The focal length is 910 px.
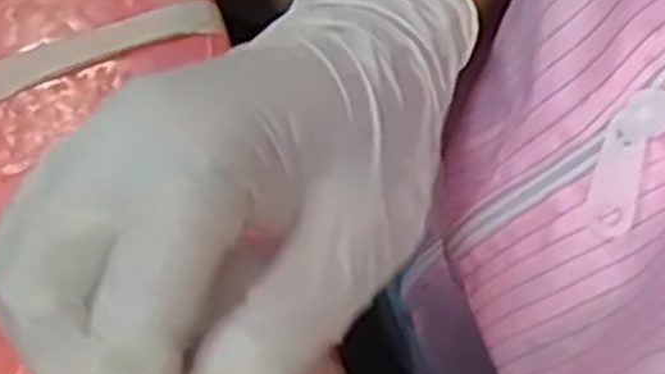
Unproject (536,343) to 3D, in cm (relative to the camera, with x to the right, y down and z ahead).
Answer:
(4.8, 3.7, 21.5)

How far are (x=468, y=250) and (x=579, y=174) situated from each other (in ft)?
0.14

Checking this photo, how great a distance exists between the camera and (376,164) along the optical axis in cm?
19.9

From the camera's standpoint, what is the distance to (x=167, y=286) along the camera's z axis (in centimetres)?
17.5

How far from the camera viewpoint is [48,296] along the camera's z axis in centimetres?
18.2

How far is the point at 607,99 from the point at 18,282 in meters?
0.13

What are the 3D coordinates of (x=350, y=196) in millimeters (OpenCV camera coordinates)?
(4, 2, 196)

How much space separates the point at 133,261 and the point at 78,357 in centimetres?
2.3

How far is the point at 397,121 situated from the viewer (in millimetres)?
208

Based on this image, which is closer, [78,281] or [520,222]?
[78,281]

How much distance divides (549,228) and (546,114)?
0.03 m

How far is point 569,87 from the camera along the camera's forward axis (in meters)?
0.20

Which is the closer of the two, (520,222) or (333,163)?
(333,163)

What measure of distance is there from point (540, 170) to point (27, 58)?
8.56 inches

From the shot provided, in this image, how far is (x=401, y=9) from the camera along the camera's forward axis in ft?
0.78

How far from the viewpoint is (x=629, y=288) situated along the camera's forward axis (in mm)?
198

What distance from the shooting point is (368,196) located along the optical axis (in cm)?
19.6

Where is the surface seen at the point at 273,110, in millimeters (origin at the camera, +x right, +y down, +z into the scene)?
(-12, -16, 189)

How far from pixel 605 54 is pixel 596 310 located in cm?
5.7

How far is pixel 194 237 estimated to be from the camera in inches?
6.94
